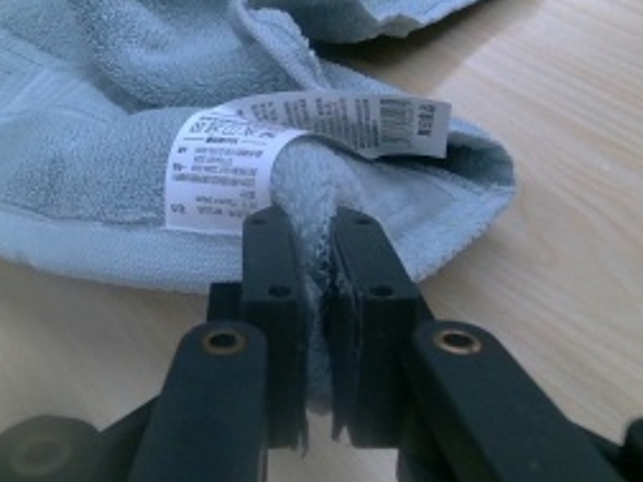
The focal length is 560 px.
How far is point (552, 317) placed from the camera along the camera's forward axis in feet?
0.556

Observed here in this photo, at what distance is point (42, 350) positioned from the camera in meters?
0.167

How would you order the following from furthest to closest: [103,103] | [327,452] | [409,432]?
[103,103] > [327,452] > [409,432]

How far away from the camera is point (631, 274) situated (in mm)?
177

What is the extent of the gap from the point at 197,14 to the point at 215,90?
0.039m

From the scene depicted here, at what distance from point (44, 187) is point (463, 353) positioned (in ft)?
0.511

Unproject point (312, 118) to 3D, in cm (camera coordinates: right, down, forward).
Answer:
(-0.3, -3.9, 17.6)

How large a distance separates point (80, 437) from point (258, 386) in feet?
0.064

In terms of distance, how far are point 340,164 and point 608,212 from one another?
9.4 centimetres

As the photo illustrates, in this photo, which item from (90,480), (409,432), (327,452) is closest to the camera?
(90,480)

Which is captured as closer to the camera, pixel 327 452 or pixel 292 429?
pixel 292 429

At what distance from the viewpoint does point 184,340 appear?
7.0 centimetres

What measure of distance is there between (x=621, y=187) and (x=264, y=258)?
0.504 ft

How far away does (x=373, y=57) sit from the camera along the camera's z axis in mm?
246

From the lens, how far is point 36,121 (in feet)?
0.667

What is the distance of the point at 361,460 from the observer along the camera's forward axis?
148 millimetres

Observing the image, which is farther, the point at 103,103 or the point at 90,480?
the point at 103,103

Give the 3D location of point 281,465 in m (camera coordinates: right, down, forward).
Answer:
(-0.011, 0.059, 0.148)

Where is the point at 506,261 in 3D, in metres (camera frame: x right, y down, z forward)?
(0.057, 0.006, 0.181)

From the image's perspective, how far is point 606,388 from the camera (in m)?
0.157

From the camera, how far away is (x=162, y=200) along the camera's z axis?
15.8 cm

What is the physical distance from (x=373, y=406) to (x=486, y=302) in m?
0.099

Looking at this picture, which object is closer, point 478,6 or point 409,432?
point 409,432
